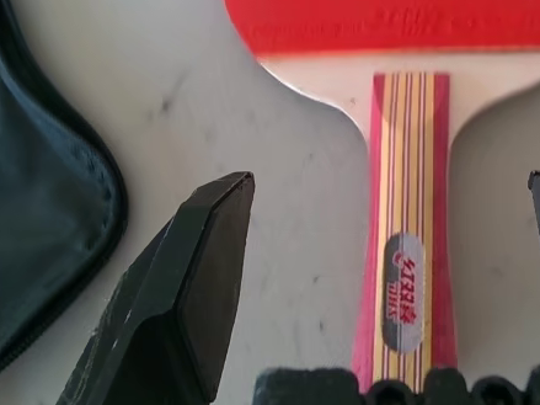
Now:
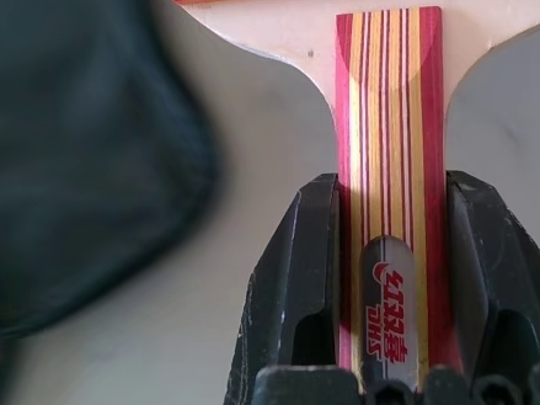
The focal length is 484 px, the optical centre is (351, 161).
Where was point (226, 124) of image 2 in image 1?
[129, 148]
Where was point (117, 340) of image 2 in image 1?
[54, 387]
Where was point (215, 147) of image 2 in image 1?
[121, 172]
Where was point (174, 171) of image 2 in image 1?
[81, 205]
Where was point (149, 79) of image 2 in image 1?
[42, 119]
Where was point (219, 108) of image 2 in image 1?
[119, 134]
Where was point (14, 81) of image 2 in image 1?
out of view
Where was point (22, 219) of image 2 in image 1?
out of view
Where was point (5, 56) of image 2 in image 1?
out of view
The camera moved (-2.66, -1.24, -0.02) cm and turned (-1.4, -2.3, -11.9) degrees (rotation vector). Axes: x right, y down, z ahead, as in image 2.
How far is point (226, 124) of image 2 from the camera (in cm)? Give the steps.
Match in image 1: (129, 148)
Lens distortion: small
With the camera's turn undone = (129, 148) rotated by (1.4, 2.3, 11.9) degrees = (160, 94)
Disparity in x = 160 - 226 = -66 px
Pixels from centre = 160 - 351 = -191 px
Depth = (focal length · move right - pixels from centre · move ahead) / disparity = (484 · (-2.66) - (-191) · (-0.02)) / (-66) = (-1287.44 - 3.82) / (-66) = -1291.26 / (-66) = 19.6 cm
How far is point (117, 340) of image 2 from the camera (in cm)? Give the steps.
Match in image 1: (54, 387)
Lens distortion: small
With the camera's turn undone = (54, 387) rotated by (1.4, 2.3, 11.9) degrees = (45, 306)
Disparity in x = 45 - 117 = -72 px
Pixels from centre = 45 - 351 = -306 px
Depth = (focal length · move right - pixels from centre · move ahead) / disparity = (484 · (-2.66) - (-306) · (-0.02)) / (-72) = (-1287.44 - 6.12) / (-72) = -1293.56 / (-72) = 18.0 cm
